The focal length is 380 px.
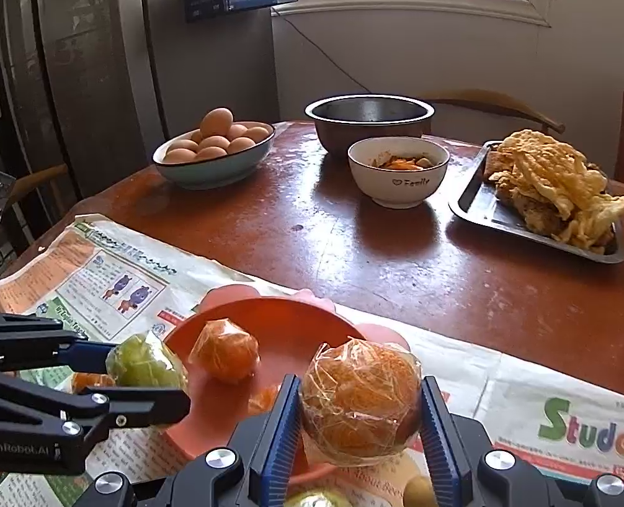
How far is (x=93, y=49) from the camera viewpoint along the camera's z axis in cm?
77.5

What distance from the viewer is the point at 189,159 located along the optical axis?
506mm

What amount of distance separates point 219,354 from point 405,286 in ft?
0.547

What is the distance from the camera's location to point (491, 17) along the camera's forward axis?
35.32 inches

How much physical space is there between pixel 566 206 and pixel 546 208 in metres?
0.029

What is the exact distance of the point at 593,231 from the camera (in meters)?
0.313

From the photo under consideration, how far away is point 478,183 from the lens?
0.454 m

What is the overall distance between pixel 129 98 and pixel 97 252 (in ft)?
1.858

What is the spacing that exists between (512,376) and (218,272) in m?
0.260

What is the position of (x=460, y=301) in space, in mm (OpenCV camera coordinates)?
(121, 38, 294)

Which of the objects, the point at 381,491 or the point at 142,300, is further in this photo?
the point at 142,300

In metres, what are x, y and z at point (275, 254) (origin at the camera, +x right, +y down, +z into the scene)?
(-0.036, 0.000, 0.372)

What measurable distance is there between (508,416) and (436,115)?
1135 millimetres

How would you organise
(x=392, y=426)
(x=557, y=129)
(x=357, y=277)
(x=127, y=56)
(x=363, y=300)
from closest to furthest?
1. (x=392, y=426)
2. (x=363, y=300)
3. (x=357, y=277)
4. (x=127, y=56)
5. (x=557, y=129)

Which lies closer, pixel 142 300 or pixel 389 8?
pixel 142 300

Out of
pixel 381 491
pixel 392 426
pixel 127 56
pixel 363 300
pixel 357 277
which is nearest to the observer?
pixel 392 426

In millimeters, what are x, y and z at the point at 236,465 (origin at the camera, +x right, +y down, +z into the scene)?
(-18, 46, 74)

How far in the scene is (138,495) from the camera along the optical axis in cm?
6.9

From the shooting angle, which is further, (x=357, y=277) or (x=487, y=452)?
(x=357, y=277)

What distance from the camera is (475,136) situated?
3.661 feet

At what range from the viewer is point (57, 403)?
0.381 ft

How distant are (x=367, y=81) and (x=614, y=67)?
0.816m

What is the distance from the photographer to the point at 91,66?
813 mm
